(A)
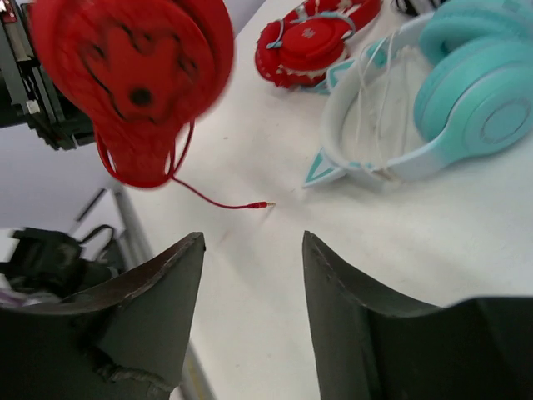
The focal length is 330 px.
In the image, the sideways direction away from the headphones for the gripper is left.
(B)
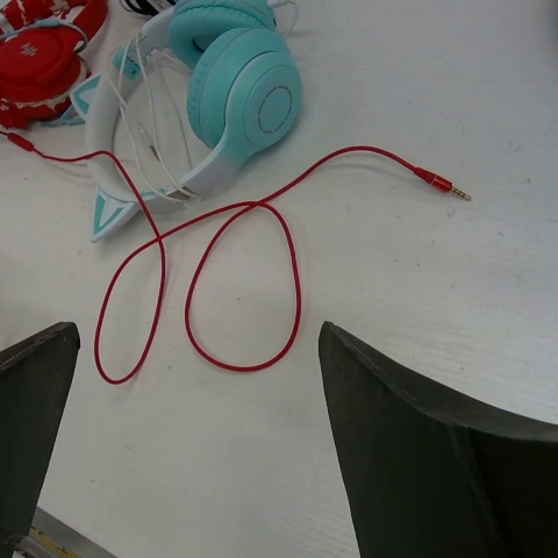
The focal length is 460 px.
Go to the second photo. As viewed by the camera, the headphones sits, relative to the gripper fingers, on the left.
